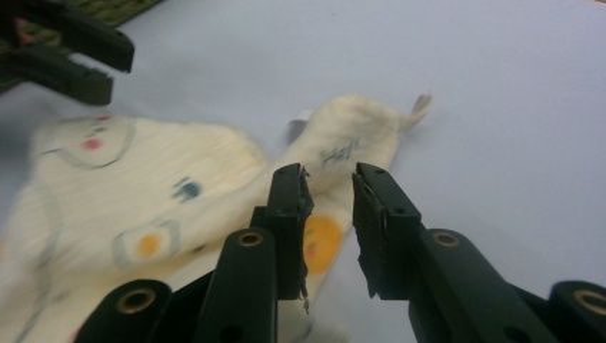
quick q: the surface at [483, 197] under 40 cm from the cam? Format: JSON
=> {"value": true}
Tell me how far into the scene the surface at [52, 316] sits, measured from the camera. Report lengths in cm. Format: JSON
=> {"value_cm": 14.8}
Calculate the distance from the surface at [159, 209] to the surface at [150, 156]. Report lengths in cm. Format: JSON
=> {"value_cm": 3.9}
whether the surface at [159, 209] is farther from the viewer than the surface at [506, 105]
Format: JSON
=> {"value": false}
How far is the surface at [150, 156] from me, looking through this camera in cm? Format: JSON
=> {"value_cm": 19.7}
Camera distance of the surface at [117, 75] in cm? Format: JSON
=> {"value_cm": 27.4}
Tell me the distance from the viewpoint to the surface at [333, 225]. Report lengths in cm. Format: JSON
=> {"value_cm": 16.7}
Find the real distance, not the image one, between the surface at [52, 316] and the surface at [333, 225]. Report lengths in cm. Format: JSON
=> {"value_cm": 14.4}
